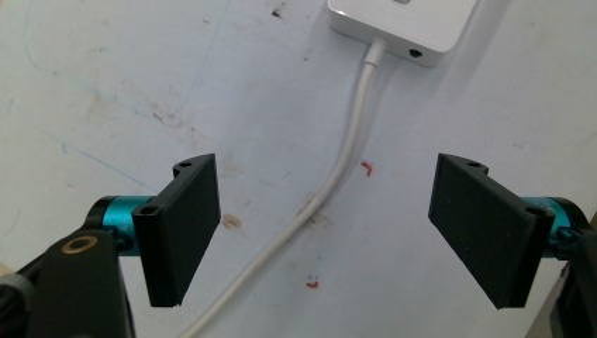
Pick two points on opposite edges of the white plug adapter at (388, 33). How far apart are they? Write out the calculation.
Real size: about 7.8 cm
Opposite edges: (341, 33), (461, 33)
Size in pixels = 461 - 341 = 120 px
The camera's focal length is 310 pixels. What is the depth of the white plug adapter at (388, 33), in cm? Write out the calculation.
Depth = focal length * real size / size in pixels = 310 * 7.8 / 120 = 20.1 cm
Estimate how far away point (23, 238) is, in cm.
27.6
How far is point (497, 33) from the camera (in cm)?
20.7
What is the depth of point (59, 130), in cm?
26.6
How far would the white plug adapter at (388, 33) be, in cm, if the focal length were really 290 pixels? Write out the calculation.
Depth = focal length * real size / size in pixels = 290 * 7.8 / 120 = 18.9 cm
